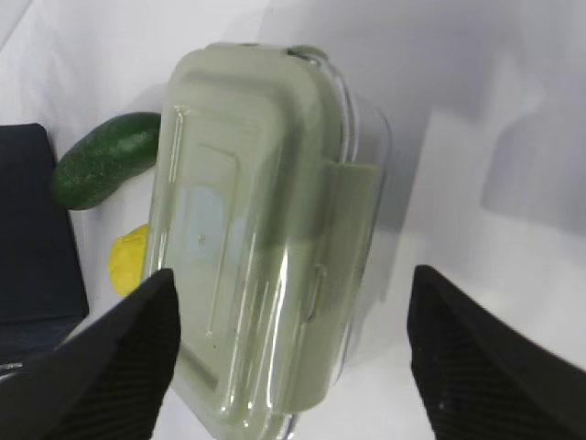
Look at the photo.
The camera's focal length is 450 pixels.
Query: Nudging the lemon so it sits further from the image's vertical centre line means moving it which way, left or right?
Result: left
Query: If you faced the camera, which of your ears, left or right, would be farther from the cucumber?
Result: left
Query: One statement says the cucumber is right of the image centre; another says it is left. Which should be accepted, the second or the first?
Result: the second
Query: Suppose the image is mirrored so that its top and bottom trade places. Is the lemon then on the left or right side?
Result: left
